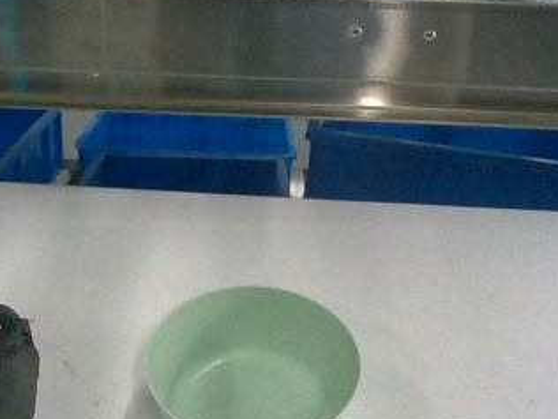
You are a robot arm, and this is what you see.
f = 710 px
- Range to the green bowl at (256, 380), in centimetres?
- 44.1cm
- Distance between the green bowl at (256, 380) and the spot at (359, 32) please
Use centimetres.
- 27.9cm
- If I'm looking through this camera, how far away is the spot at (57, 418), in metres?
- 0.408m
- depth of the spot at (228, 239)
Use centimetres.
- 57.3cm
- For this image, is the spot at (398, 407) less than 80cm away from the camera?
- Yes
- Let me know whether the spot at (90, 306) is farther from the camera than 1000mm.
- No
